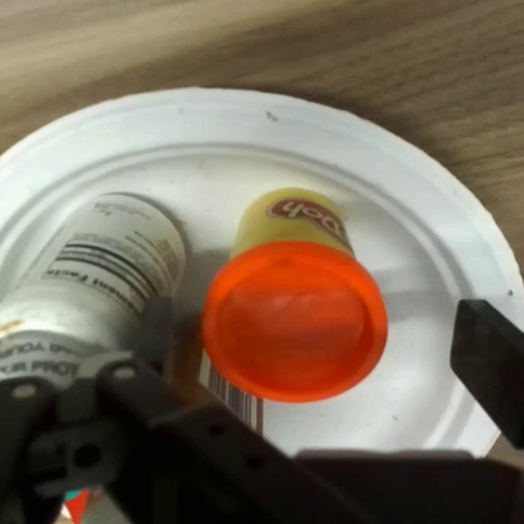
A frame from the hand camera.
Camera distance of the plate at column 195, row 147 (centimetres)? ~17.3 cm.
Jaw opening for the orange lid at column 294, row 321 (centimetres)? ~5.0 cm.
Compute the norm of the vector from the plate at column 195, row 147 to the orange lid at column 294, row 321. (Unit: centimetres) ~5.9 cm.
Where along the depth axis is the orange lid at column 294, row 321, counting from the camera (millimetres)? ~161 mm.
